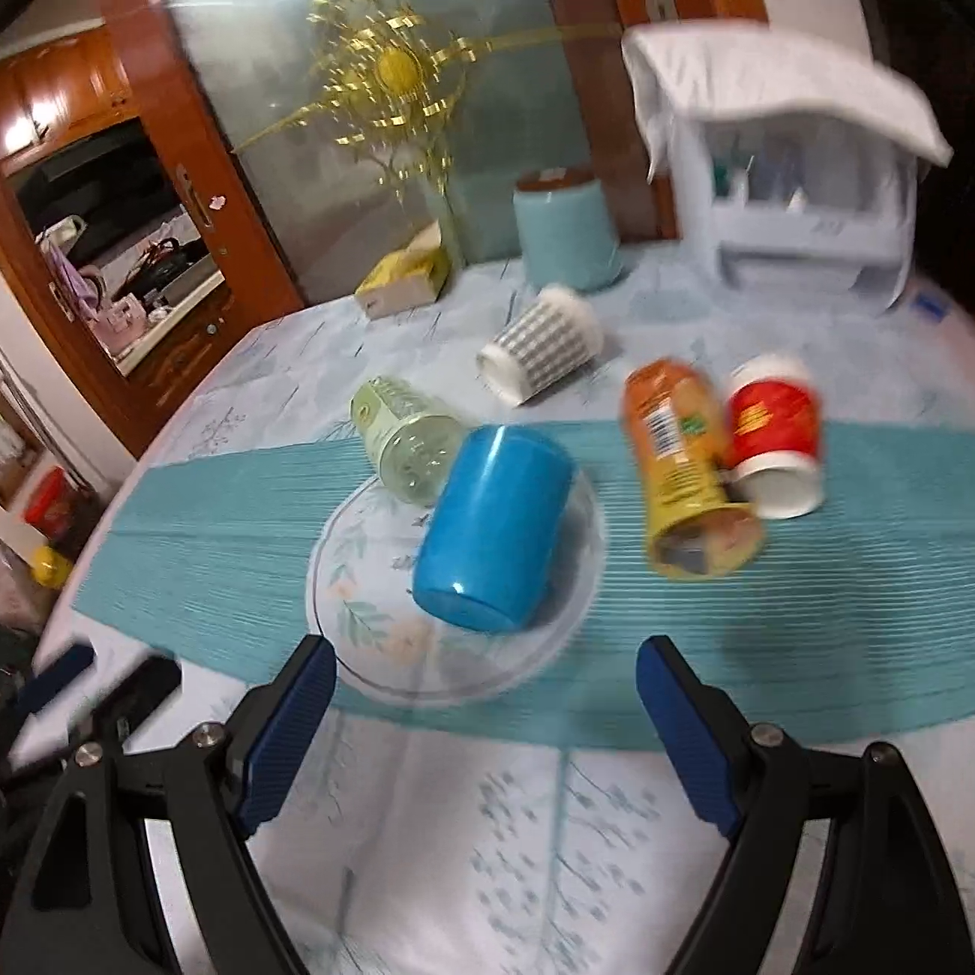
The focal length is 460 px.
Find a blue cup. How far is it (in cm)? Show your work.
Position in the image: (493, 526)
Endpoints: (433, 509), (557, 547)
Apparent size = sqrt((557 - 433)^2 + (547 - 509)^2) = 130 px
Physical size: about 6.8 cm
Depth = focal length * physical size / apparent size = 460 * 6.8 / 130 = 24.1 cm
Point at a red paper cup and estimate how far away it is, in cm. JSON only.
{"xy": [775, 436], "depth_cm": 21.0}
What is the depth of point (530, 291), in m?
0.49
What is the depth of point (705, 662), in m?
0.20
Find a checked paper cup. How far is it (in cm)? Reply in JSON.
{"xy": [544, 343], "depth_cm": 32.5}
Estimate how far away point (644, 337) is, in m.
0.38
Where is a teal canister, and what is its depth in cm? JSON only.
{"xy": [566, 233], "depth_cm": 40.6}
